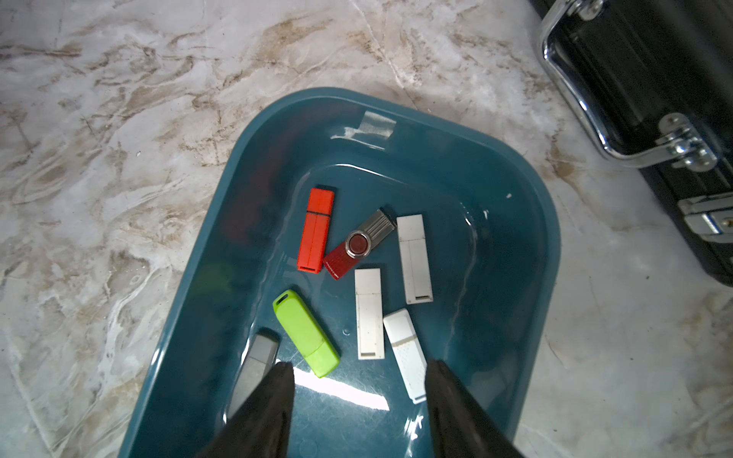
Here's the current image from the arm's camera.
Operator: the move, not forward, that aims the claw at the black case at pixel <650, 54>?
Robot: Move the gripper 15.9 centimeters to the right and 10.5 centimeters up.
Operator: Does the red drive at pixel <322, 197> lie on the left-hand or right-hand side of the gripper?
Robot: Left.
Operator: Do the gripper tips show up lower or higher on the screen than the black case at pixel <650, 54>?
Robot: In the photo, the gripper tips appear lower than the black case at pixel <650, 54>.
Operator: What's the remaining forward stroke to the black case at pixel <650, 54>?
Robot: 10.6 centimeters ahead.
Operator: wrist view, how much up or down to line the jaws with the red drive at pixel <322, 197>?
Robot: Looks like 2.5 centimeters up.
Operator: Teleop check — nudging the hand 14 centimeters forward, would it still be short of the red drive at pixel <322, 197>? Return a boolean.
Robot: False
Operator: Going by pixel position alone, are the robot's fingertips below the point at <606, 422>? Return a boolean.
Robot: False.
